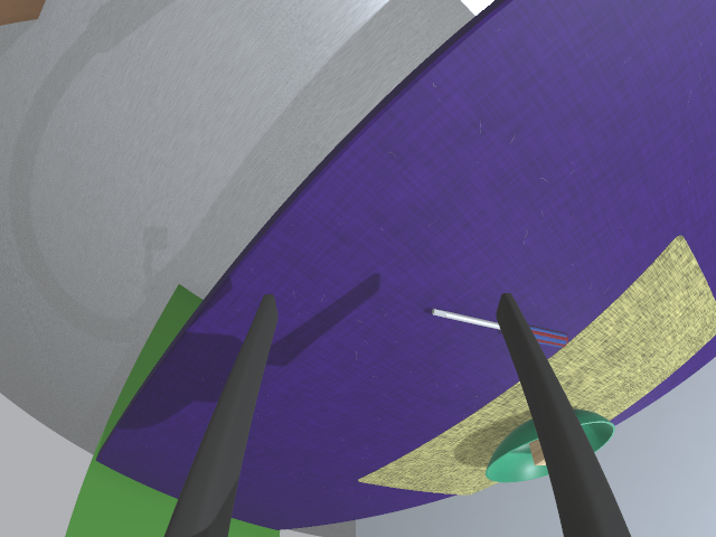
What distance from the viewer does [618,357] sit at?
302 millimetres

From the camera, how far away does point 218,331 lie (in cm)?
27.9

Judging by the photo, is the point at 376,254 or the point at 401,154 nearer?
the point at 401,154

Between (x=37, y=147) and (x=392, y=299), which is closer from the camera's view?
(x=392, y=299)

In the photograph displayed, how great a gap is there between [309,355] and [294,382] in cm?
4.7

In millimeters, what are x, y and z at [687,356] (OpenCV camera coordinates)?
(446, 119, 314)

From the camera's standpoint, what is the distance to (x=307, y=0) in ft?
2.14

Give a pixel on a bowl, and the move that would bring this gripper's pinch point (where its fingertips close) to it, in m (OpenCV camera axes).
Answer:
(523, 458), offset (0.223, 0.255, 0.265)

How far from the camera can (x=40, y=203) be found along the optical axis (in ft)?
3.16

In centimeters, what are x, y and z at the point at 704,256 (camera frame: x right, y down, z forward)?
(33.3, -1.1, 21.9)

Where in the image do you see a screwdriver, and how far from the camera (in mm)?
(539, 331), 259 mm

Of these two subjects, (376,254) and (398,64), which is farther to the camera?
(398,64)

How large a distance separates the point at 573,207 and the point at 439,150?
0.338 feet

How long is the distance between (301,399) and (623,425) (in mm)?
825

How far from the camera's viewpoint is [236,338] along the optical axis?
283 mm

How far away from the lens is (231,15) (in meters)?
0.67

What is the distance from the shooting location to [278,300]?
10.04 inches

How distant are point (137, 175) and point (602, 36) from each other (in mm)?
1160

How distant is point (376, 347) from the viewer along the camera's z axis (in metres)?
0.28
